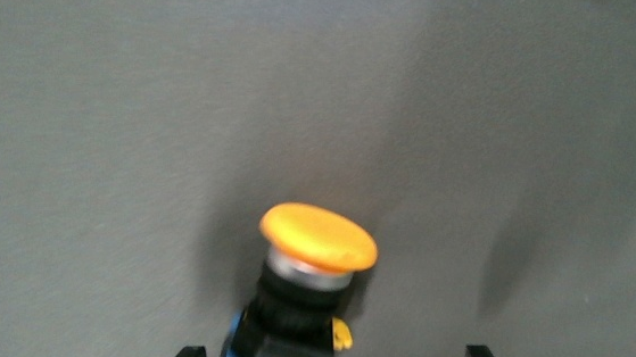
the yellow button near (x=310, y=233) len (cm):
3.9
